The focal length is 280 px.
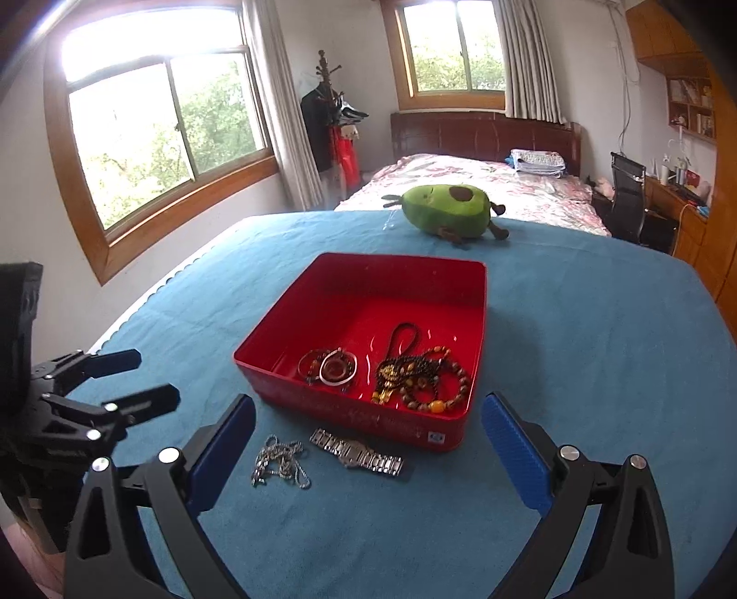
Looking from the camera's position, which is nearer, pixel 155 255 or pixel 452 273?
pixel 452 273

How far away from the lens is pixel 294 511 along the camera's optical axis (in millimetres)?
212

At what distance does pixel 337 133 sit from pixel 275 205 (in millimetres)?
851

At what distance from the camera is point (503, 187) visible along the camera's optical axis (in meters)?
1.68

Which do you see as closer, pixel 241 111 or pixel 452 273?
pixel 452 273

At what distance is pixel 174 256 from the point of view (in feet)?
4.15

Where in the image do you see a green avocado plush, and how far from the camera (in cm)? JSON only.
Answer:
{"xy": [449, 212], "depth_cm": 49.7}

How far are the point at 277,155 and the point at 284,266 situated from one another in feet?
5.51

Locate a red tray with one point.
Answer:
[479,317]

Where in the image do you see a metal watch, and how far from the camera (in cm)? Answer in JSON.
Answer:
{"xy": [357, 452], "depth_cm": 24.8}

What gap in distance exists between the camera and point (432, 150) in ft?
7.61

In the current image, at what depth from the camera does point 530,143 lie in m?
1.86

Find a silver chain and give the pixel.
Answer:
(279, 462)

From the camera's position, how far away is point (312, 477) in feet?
0.78

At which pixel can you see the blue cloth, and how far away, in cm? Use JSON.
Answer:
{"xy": [599, 368], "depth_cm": 25.8}

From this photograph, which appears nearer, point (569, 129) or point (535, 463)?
point (535, 463)

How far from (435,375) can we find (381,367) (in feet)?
0.21

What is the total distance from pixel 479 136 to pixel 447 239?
7.503ft

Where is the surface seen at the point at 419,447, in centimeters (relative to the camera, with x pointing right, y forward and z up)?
(4.9, 24.8, -12.7)

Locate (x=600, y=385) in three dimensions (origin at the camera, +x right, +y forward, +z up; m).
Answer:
(0.273, 0.241, -0.083)

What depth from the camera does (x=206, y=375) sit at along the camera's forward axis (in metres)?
0.36

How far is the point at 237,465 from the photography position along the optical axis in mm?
253
